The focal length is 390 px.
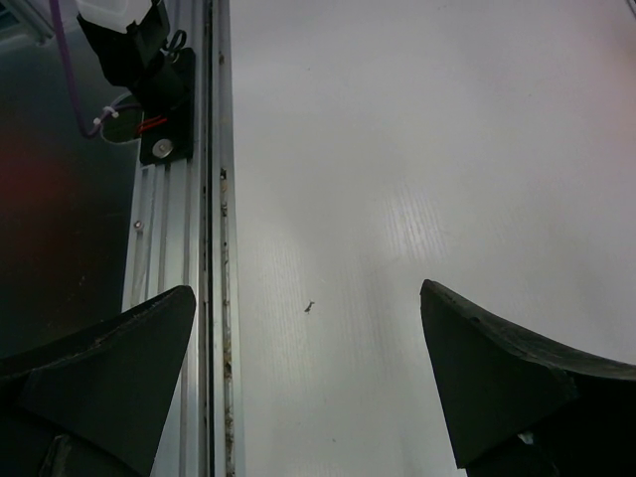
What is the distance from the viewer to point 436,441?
30.2 cm

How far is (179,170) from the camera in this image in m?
0.483

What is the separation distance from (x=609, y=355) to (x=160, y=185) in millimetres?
482

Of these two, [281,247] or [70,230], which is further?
[70,230]

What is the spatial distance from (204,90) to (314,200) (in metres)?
0.250

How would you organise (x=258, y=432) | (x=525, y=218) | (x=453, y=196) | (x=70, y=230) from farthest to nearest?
(x=70, y=230) > (x=453, y=196) > (x=525, y=218) > (x=258, y=432)

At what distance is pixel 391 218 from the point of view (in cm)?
39.3

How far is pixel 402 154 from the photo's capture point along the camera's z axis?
0.421m

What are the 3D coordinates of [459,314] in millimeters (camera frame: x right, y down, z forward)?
(38, 20, 107)

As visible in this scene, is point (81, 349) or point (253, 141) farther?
point (253, 141)

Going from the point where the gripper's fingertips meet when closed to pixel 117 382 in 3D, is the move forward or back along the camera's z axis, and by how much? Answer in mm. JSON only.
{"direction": "back", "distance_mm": 55}

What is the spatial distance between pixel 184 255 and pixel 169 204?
7.6 cm

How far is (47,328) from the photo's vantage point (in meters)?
0.426

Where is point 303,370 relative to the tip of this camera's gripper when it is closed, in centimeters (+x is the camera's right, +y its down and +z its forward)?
(-0.9, 9.5, 20.0)

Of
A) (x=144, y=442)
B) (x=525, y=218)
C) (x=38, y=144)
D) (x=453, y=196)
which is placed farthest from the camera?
(x=38, y=144)

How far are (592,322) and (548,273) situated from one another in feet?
0.163

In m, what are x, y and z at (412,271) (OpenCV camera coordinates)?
(0.086, 0.028, 0.364)

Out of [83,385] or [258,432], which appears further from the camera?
[258,432]

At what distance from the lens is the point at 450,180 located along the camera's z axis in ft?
1.296

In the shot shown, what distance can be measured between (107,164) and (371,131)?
34.7 cm

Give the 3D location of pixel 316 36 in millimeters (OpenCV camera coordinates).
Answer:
(-5, -280, 533)

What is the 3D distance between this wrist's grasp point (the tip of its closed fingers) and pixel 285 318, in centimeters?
23.2

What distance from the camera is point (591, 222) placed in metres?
0.346

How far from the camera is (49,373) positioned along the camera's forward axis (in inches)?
2.80

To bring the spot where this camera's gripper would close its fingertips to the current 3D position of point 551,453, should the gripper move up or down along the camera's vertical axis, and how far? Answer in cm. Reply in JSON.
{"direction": "down", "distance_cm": 1.8}

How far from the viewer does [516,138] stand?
1.306ft

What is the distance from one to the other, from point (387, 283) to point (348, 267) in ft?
0.133
